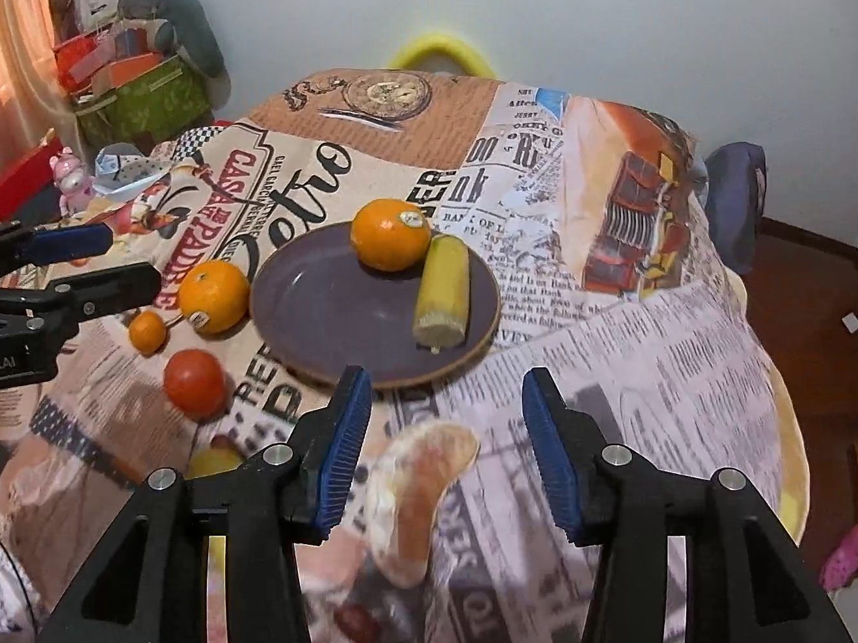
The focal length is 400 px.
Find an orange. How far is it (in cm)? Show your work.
Position in the image: (388, 230)
Endpoints: (350, 235), (430, 235)
Span in the image = 430 - 350 = 80 px
True span ≈ 6.9 cm
Depth = focal length * true span / span in the image = 400 * 6.9 / 80 = 34.5 cm
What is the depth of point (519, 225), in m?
0.394
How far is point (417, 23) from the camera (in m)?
1.120
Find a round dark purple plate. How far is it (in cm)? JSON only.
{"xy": [323, 312], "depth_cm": 30.8}
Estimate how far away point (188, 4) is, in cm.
100.8
